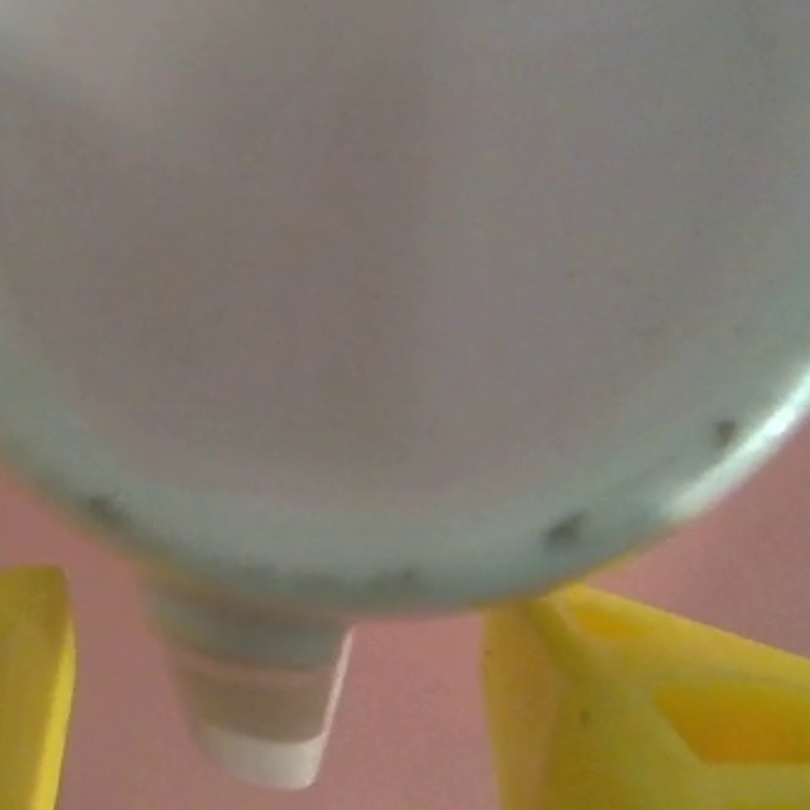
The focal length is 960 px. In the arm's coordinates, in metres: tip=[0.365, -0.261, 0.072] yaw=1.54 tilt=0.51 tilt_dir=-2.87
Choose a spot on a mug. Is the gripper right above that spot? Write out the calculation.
Mug: at (398, 157)
Where the gripper would land: (339, 501)
Error right in the picture ≈ 0.014 m
Error up in the picture ≈ 0.039 m
Picture right, in the arm's axes = (cos(yaw), sin(yaw)) = (cos(1.54), sin(1.54)) = (0.031, 1.000)
Picture up, in the arm's axes = (-sin(yaw), cos(yaw)) = (-1.000, 0.031)
Move = error right × picture right + error up × picture up = 0.014 × (0.031, 1.000) + 0.039 × (-1.000, 0.031) = (-0.039, 0.015) m
Target = tip + move = (0.365, -0.261) + (-0.039, 0.015) = (0.326, -0.246) m
Length of the move = √((-0.039)² + 0.015²) = 0.042 m
Lined up (within 0.02 m)? 0.042 ≥ 0.02, so no
